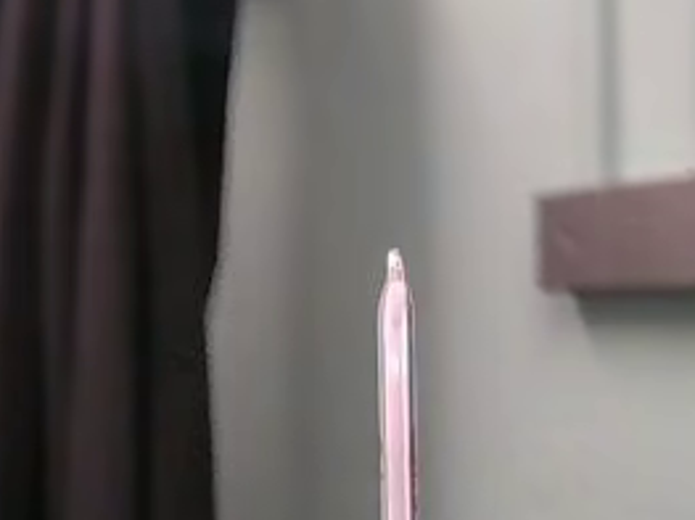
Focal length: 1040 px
Is the point at (379,85) nearer the camera than the point at (159,465), or is it the reverse? the point at (159,465)
Camera-wise, the point at (558,267) or the point at (260,373), which is closer? the point at (558,267)
The point at (680,164) and the point at (146,265): which one is nearer to the camera? the point at (680,164)
